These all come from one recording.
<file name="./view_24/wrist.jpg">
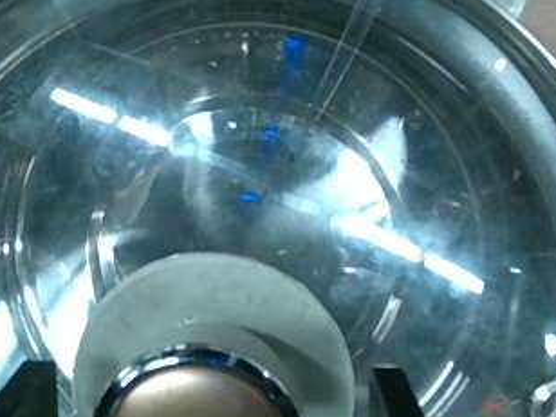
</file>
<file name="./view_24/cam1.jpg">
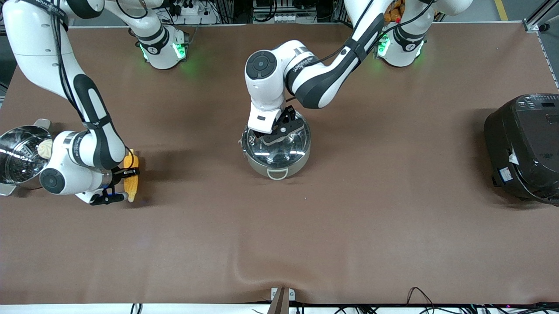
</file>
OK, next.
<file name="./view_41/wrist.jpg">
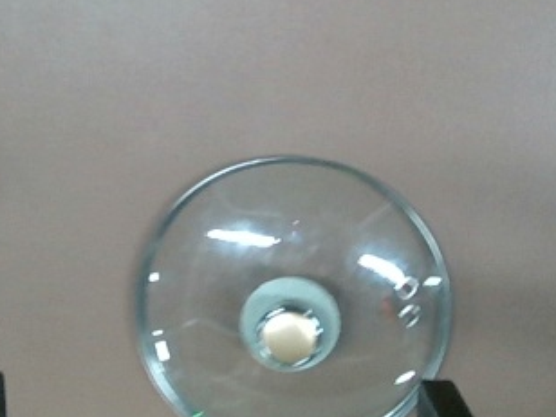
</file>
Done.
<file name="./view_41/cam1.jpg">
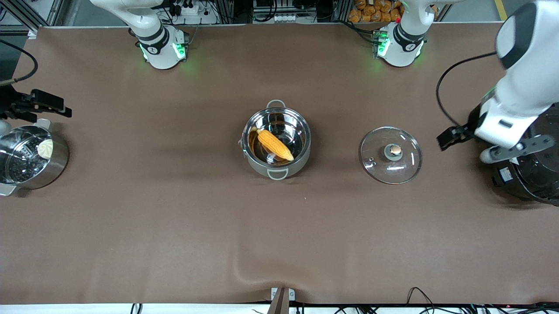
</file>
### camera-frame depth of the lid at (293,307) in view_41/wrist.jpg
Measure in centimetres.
49.6 centimetres.

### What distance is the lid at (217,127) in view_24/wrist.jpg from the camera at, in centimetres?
24.4 centimetres.

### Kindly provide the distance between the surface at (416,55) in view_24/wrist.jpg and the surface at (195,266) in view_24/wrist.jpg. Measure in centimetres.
9.4 centimetres.

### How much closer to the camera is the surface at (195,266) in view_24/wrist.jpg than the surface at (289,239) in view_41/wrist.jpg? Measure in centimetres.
37.7 centimetres.

